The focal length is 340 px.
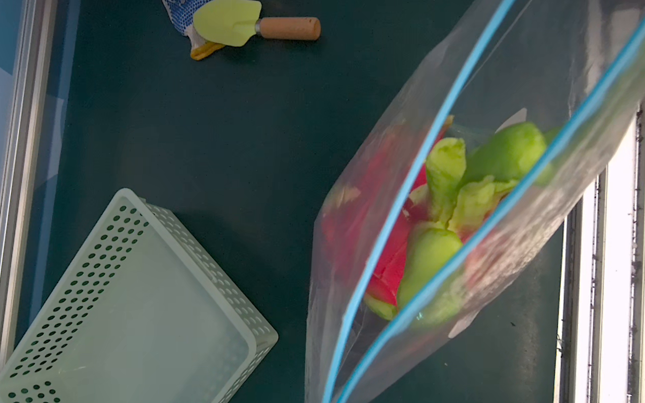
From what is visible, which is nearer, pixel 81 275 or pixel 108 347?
pixel 81 275

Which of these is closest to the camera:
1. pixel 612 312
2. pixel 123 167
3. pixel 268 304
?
pixel 612 312

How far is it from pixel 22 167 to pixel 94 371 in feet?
0.966

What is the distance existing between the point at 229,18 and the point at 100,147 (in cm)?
27.5

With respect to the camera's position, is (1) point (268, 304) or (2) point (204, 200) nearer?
(1) point (268, 304)

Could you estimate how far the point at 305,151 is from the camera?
426mm

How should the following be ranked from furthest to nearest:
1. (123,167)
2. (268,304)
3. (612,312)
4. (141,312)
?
(123,167)
(141,312)
(268,304)
(612,312)

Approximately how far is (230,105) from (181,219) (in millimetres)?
161

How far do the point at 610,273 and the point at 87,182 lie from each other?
0.671 m

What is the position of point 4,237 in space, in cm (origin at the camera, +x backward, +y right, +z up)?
(-46.1, -44.3, -4.8)

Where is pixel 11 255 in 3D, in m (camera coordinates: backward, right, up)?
(-0.468, -0.442, -0.073)

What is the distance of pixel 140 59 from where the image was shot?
20.86 inches

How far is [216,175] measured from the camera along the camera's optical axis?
18.07 inches

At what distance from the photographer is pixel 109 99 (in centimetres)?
53.7

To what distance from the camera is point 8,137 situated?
482 mm

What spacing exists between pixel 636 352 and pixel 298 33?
46.3 cm

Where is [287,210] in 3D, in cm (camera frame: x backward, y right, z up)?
(-42.1, -4.4, -1.3)

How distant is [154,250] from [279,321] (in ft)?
0.671

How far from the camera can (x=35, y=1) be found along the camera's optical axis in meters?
0.500

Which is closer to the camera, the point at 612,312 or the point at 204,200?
the point at 612,312

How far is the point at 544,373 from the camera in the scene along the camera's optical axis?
31.9 cm

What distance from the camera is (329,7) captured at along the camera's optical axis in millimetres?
447

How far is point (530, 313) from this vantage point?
0.331 meters
